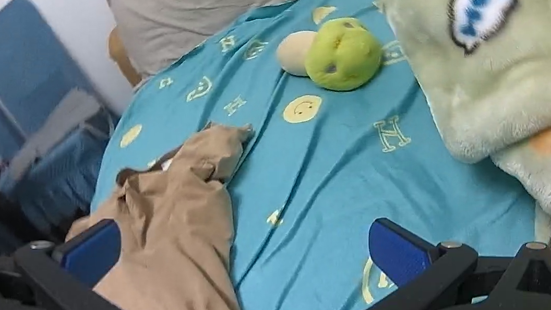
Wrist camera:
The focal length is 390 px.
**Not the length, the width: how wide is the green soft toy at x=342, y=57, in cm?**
10.9 cm

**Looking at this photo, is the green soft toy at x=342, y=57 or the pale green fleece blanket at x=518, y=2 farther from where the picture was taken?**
the green soft toy

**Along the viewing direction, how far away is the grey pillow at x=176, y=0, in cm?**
110.0 cm

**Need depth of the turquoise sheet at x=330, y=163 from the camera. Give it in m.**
0.475 m

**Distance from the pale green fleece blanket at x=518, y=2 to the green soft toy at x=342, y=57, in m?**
0.343 m

